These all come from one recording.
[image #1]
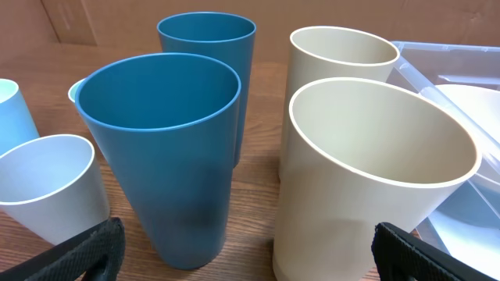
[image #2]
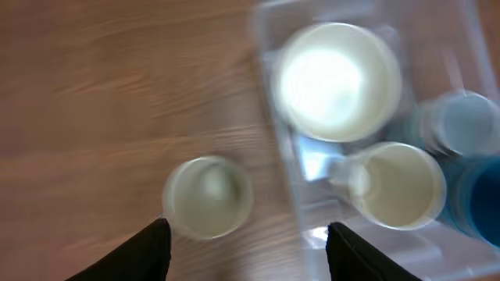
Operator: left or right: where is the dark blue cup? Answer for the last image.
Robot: Right
